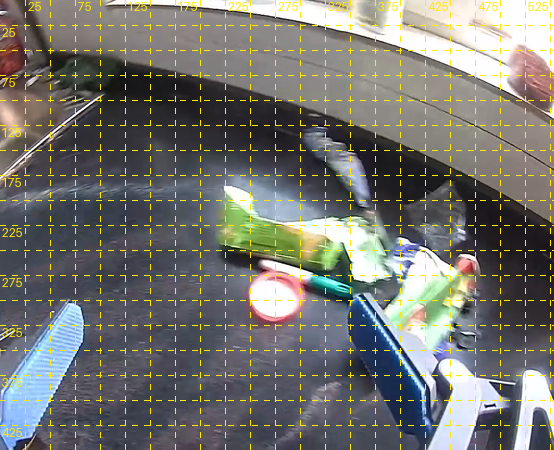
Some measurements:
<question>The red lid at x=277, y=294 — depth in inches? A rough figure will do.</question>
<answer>13</answer>
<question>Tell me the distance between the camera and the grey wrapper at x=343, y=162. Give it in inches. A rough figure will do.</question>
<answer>17</answer>
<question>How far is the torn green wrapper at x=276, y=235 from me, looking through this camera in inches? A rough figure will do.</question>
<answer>13</answer>
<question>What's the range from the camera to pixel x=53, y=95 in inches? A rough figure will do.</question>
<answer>23</answer>
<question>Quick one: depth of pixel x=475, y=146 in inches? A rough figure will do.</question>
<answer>14</answer>
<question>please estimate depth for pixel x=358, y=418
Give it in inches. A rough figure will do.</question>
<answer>11</answer>
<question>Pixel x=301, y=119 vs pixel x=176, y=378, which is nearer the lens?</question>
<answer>pixel x=176, y=378</answer>
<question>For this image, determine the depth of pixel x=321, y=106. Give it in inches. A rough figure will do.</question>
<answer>18</answer>
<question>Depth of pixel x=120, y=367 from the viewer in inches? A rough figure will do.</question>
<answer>11</answer>
